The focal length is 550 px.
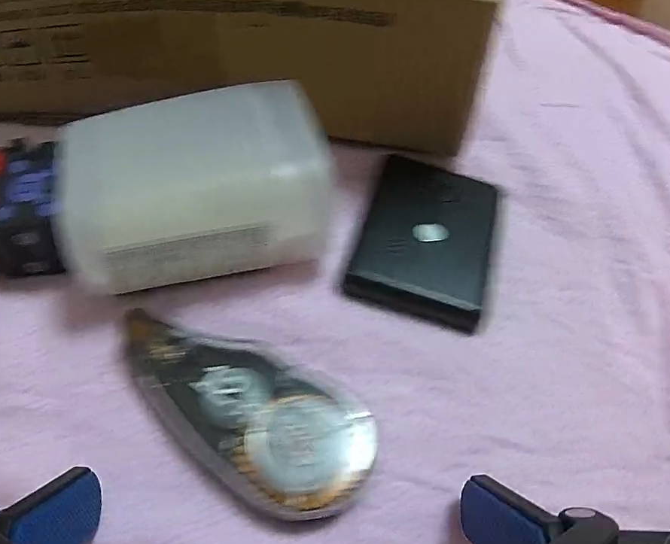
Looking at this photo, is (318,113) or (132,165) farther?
(318,113)

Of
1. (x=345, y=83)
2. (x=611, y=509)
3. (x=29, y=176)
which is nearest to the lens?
(x=611, y=509)

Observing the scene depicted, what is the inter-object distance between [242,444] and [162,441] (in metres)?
0.026

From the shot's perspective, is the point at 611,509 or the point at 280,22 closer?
the point at 611,509

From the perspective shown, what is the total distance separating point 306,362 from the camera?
0.172 meters

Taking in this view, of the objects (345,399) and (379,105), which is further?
(379,105)

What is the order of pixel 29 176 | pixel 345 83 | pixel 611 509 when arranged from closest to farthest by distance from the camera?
1. pixel 611 509
2. pixel 29 176
3. pixel 345 83

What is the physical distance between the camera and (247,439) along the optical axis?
14.6 cm

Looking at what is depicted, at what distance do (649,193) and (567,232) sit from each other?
6.3cm

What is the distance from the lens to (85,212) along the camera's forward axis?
154 mm

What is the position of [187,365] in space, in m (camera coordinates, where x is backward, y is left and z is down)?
(-0.158, 0.043, 0.027)

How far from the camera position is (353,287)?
0.185 m

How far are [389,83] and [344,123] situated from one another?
2.7cm

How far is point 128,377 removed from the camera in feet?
0.535

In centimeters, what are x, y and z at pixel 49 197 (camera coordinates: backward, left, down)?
(-17.0, 9.4, -2.7)

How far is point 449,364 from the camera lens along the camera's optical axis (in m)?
0.175

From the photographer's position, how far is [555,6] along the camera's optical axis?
0.349 meters

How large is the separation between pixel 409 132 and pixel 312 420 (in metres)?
0.122

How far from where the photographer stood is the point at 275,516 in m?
0.140

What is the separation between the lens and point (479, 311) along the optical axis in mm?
180

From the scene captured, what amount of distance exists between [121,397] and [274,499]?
5.8cm

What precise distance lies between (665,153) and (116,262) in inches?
10.52

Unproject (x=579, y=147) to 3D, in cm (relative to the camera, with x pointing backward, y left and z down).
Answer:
(-24.8, -11.8, -6.3)
